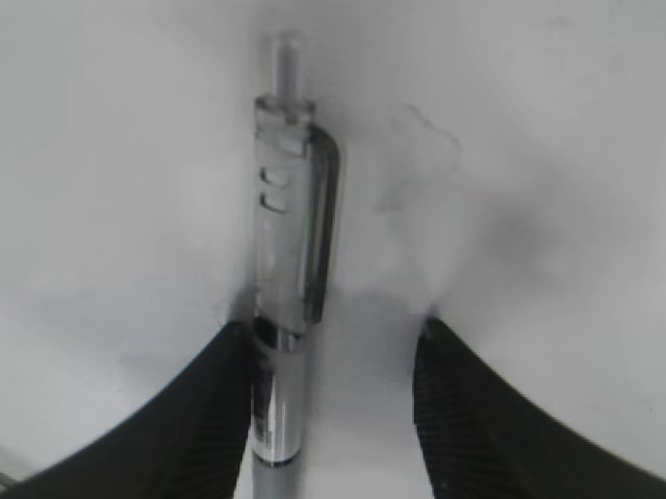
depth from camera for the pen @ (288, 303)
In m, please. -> about 0.105 m
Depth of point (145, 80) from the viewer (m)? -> about 0.093 m
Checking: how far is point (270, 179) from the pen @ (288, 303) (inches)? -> about 1.1 in
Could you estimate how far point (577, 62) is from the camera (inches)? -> about 3.6 in
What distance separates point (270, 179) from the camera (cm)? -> about 9.3 cm
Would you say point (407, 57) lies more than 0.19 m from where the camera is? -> no
